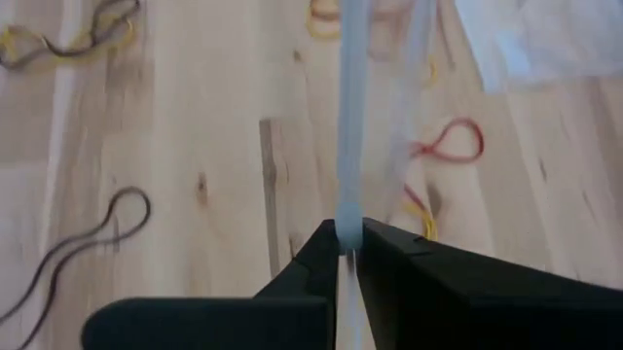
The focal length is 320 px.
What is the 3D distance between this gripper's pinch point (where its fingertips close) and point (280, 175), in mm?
156

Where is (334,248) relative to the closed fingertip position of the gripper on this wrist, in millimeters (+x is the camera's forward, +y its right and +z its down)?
(-28, -5, 0)

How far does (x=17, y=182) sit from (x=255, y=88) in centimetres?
21.0

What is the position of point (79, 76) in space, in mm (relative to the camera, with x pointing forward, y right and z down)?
(279, -209, -90)

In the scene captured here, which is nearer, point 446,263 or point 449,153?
point 446,263

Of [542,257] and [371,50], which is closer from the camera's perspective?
[542,257]

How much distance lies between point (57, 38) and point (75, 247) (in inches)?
7.67

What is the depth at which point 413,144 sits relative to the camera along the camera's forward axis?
26.7cm

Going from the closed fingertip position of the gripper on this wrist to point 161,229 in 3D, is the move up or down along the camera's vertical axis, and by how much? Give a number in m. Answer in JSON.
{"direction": "down", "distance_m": 0.023}

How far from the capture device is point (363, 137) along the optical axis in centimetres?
26.8

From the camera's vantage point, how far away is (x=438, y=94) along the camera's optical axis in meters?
0.278

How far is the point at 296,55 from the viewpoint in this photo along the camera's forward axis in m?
0.286

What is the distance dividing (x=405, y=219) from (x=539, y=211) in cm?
11.1

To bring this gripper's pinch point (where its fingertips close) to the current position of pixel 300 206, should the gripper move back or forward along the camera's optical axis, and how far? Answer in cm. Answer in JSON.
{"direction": "forward", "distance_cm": 14.5}

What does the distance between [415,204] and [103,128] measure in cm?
27.0

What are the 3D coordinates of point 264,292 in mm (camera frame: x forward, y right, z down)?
(62, -10, 23)

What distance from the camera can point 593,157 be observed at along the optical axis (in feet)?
0.871

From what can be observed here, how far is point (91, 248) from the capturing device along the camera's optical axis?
0.244 meters

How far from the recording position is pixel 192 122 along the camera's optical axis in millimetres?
270

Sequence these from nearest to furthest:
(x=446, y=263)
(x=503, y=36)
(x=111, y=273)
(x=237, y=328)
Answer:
(x=237, y=328), (x=446, y=263), (x=111, y=273), (x=503, y=36)

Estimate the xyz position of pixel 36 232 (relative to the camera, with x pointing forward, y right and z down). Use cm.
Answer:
(24.6, -21.8, 4.4)

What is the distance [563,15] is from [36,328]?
1.700ft

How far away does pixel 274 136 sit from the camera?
26.8cm

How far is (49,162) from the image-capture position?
0.260 meters

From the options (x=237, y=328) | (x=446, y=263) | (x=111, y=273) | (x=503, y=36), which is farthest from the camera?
(x=503, y=36)

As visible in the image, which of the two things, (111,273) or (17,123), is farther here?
(17,123)

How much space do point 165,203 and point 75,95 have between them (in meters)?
0.132
